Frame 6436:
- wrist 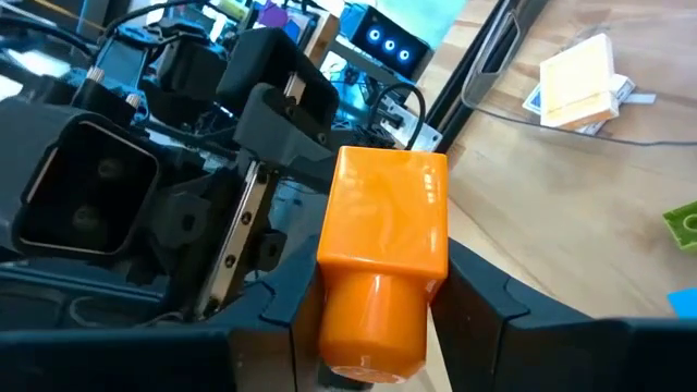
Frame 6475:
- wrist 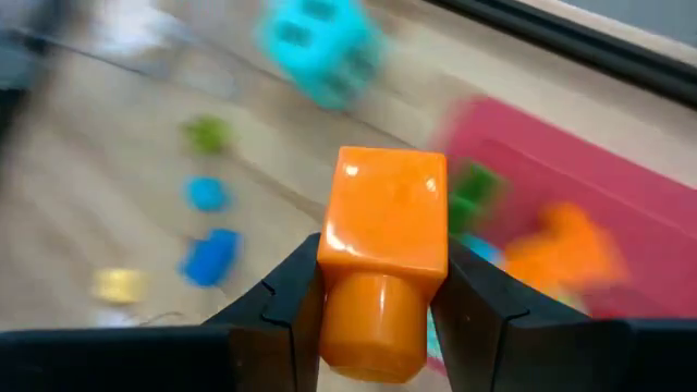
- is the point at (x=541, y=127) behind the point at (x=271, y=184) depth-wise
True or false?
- False
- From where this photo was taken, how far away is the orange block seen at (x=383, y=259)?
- 0.08m
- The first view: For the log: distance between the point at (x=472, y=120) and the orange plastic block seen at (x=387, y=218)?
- 0.50m
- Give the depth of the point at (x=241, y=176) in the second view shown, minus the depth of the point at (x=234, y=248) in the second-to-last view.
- 0.23m
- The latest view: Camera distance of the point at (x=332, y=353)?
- 0.08m
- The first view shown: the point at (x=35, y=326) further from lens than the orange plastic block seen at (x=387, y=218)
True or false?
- True
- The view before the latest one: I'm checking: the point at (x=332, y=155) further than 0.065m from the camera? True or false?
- True
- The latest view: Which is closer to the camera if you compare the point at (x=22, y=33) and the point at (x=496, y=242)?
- The point at (x=496, y=242)
